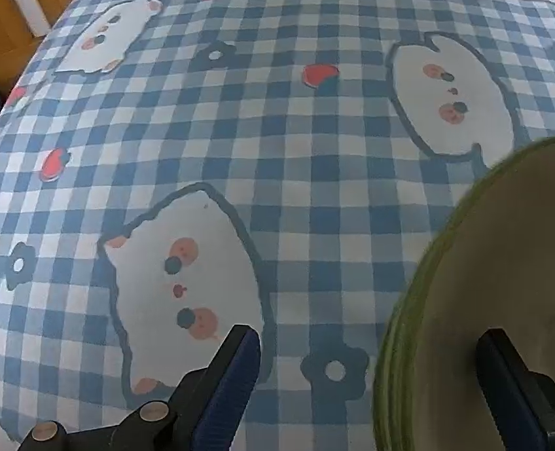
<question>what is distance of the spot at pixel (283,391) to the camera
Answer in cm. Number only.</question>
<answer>16.2</answer>
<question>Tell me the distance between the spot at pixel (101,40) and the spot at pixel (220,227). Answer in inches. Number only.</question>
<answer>8.4</answer>
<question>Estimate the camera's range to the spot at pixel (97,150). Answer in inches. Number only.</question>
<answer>9.1</answer>
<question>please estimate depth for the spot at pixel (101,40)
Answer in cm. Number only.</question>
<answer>28.5</answer>
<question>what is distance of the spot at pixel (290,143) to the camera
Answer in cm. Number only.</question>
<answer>21.6</answer>
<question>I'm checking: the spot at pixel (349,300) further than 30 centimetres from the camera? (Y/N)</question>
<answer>N.</answer>
